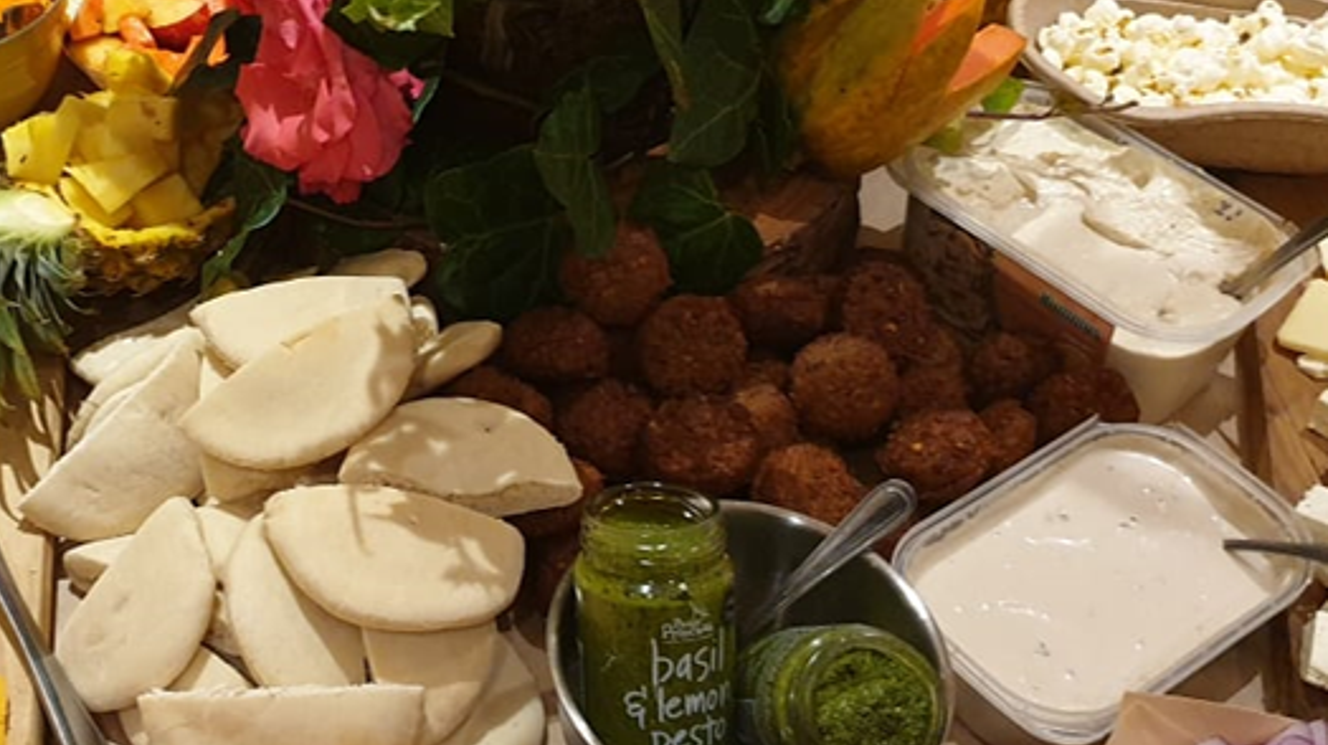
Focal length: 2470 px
The white sauce container near (1096, 581) measures 12.6 cm across.
Between the plastic container near (1068, 280) and the jar of pesto near (657, 632), the one that lies farther from the camera is the plastic container.
The photo places the white sauce container near (1096, 581) at a depth of 87.3 cm.
